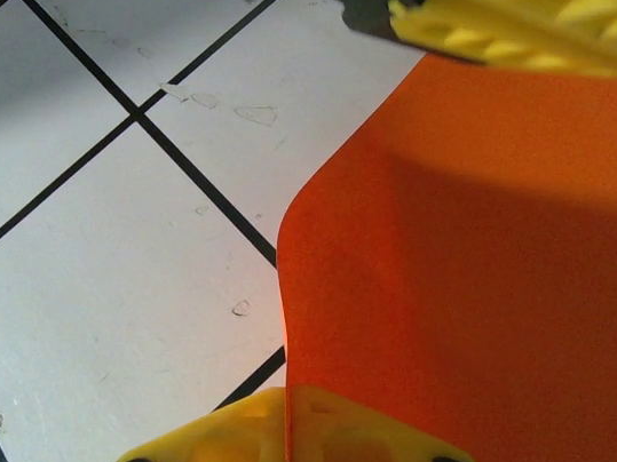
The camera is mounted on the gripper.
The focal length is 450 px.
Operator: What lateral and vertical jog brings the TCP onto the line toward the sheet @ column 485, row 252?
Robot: Right: 5.3 cm, up: 1.7 cm.
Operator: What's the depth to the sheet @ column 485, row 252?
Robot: 12.1 cm.
